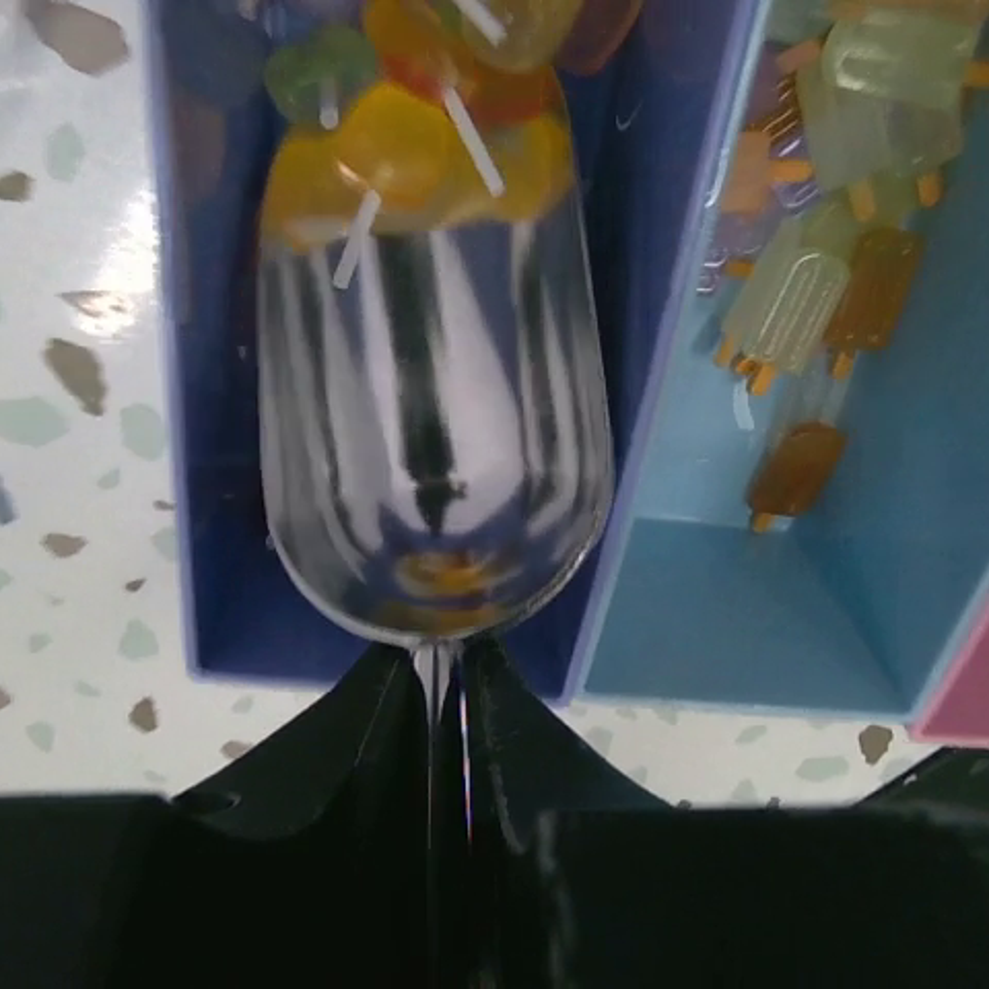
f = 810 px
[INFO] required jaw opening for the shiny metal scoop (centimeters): 5
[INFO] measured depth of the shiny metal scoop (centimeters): 12
